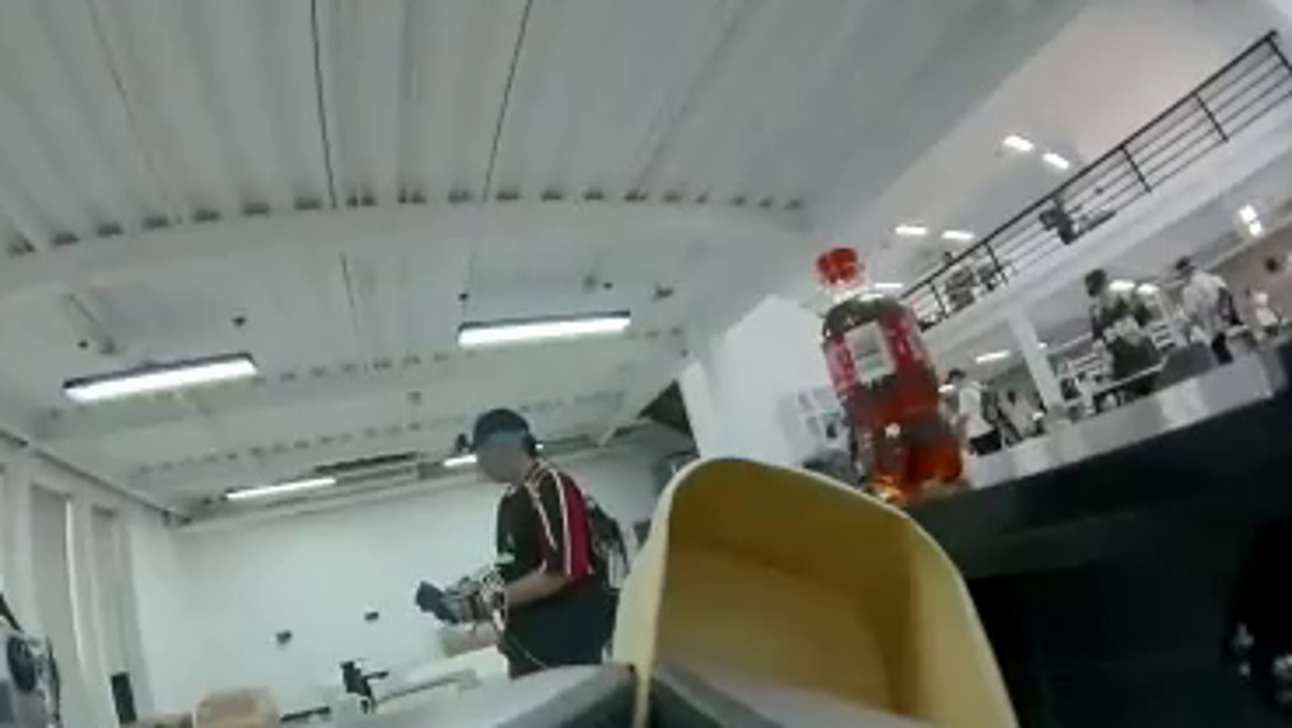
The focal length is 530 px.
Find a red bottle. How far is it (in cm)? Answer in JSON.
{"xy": [884, 390], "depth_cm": 29.4}
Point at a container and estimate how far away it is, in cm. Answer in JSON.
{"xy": [824, 579], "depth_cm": 17.5}
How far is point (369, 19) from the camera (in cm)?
139.4
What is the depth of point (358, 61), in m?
1.522
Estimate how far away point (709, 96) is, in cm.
220.4
